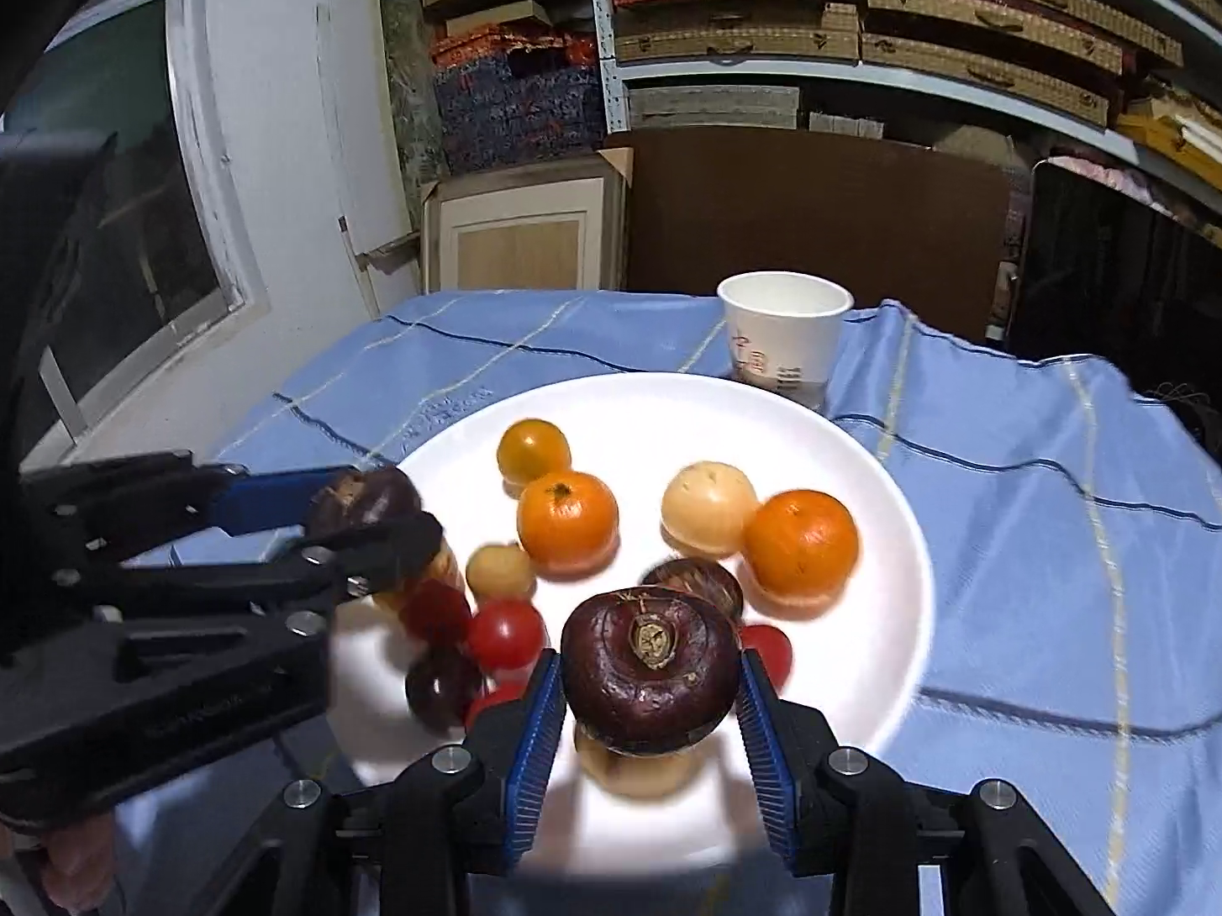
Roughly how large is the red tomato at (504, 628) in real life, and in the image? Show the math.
Physical size: about 2.6 cm
Opposite edges: (499, 599), (512, 669)
Size in the image = sqrt((512 - 499)^2 + (669 - 599)^2) = 71 px
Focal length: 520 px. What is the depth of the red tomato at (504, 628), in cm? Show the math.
Depth = focal length * physical size / size in the image = 520 * 2.6 / 71 = 19.0 cm
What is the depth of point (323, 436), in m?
0.347
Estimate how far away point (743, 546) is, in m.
0.203
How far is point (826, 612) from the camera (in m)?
0.203
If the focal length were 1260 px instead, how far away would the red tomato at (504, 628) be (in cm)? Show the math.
Depth = focal length * physical size / size in the image = 1260 * 2.6 / 71 = 46.1 cm
